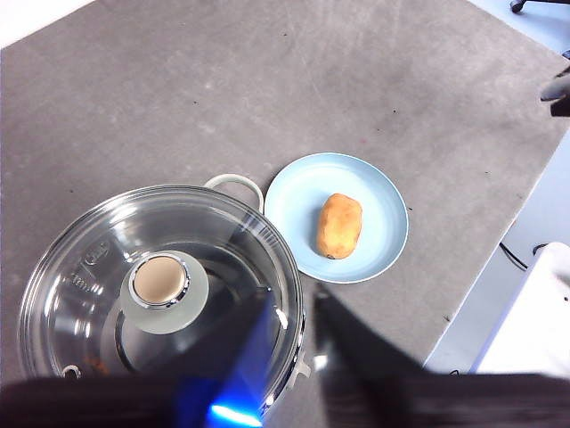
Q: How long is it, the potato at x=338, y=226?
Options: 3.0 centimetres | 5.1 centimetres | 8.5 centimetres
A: 8.5 centimetres
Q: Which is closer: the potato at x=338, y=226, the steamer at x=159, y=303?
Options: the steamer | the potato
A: the steamer
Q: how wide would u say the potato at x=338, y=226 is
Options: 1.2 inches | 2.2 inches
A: 2.2 inches
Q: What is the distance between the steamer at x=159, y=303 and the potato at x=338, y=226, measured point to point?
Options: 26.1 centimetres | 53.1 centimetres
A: 26.1 centimetres
